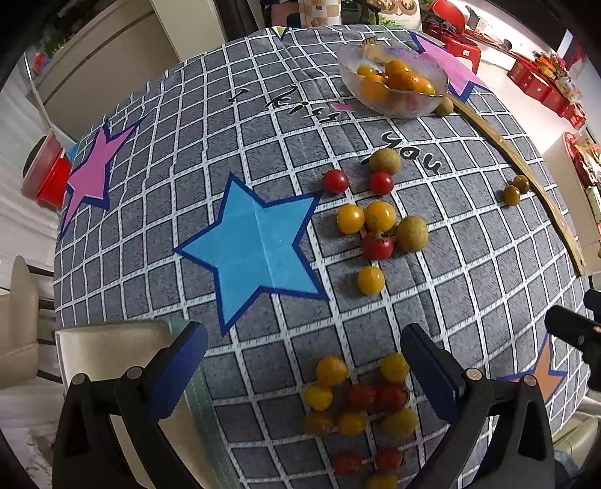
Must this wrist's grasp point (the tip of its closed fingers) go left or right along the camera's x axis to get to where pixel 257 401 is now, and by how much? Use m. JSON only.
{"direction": "left", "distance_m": 0.035}

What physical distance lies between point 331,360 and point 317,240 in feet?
0.291

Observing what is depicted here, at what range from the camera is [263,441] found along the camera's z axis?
0.463ft

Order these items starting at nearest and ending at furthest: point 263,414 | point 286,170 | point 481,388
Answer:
point 481,388
point 263,414
point 286,170

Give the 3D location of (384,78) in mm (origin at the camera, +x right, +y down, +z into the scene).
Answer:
(86, -185, 177)

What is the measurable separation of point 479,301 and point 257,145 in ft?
0.818

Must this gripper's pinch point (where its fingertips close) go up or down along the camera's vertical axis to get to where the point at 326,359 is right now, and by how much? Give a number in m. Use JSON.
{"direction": "down", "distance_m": 0.034}

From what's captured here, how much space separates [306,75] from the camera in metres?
0.229

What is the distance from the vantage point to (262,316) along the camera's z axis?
16.7 centimetres

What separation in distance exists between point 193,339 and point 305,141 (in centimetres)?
19.0

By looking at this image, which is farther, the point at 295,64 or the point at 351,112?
the point at 295,64

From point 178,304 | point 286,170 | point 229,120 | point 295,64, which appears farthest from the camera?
point 295,64

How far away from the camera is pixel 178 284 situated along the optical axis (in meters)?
0.178

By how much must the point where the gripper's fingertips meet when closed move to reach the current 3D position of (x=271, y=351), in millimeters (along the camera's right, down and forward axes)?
(-23, 35, 29)

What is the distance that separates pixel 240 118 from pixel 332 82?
12.0 cm

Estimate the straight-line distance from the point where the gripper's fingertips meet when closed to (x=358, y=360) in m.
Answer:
0.062

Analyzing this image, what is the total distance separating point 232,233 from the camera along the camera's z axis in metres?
0.185

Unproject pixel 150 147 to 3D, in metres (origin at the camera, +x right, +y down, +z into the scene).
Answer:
(-0.194, -0.139, 0.225)

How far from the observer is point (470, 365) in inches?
5.54

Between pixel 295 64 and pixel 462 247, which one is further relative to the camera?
pixel 295 64

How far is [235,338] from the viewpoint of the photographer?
164 mm

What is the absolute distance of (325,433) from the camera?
128 mm

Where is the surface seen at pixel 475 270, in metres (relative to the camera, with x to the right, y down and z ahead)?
(0.150, 0.012, 0.160)

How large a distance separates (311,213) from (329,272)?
0.162 feet

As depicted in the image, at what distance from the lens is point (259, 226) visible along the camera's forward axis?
0.603ft

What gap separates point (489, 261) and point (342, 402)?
0.174 m

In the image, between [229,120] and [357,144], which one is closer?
[357,144]
